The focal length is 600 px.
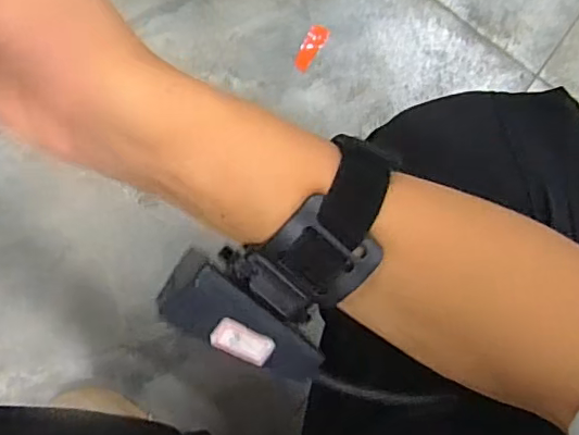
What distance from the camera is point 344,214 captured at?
0.215 meters

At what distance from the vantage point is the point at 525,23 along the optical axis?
2.129 feet

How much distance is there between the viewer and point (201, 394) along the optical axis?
2.079 feet

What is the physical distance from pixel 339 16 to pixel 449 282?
0.468 m

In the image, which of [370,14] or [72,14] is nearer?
[72,14]

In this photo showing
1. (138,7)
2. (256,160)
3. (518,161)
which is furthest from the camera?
(138,7)

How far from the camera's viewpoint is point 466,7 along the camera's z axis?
2.097ft

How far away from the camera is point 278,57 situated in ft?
2.060

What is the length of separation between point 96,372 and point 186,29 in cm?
37.4

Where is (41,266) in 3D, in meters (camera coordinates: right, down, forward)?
(-0.259, 0.052, 0.632)

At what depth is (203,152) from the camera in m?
0.207

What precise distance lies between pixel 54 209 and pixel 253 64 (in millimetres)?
254

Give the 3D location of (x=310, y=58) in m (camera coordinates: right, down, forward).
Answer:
(0.022, -0.166, 0.630)

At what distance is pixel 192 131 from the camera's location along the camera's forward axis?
0.204 metres

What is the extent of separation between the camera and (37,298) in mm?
635

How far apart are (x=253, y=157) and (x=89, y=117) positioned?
0.056 metres

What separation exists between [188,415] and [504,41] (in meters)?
0.520

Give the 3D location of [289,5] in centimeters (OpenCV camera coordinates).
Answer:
(0.0, -22.0, 62.8)

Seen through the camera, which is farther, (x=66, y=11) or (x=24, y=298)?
(x=24, y=298)

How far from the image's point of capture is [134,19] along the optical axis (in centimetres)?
62.6

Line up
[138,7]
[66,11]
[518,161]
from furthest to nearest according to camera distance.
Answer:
1. [138,7]
2. [518,161]
3. [66,11]

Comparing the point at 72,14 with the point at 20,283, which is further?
the point at 20,283

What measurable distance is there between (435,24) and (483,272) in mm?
480
